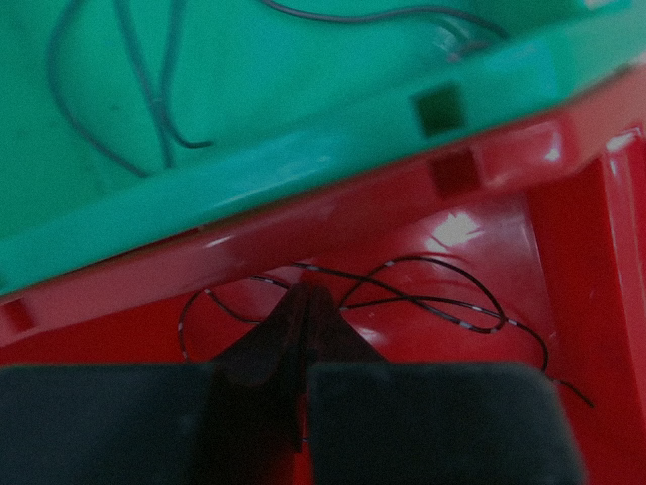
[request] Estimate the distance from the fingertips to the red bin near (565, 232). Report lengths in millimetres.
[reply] around 88 millimetres
